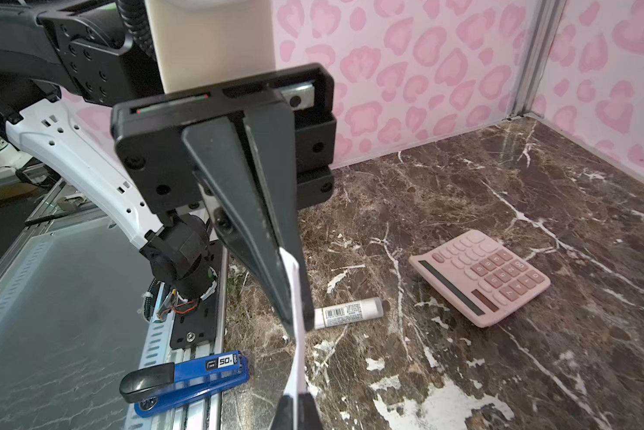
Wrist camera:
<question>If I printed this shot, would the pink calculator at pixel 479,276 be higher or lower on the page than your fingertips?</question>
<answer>Higher.</answer>
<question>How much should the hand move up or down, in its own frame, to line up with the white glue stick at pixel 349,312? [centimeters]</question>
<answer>Down by 19.9 cm.</answer>
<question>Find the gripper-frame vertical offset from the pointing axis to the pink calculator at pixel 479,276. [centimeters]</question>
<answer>Down by 15.6 cm.</answer>
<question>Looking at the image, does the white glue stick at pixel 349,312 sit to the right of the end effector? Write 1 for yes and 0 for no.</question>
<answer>1</answer>
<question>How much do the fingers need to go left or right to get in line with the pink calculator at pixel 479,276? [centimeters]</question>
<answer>Right by 25.5 cm.</answer>
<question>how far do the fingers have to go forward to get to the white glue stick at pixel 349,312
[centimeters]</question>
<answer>Approximately 24.1 cm.</answer>
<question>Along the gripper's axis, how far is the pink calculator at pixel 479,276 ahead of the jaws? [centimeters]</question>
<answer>Approximately 25.7 cm.</answer>
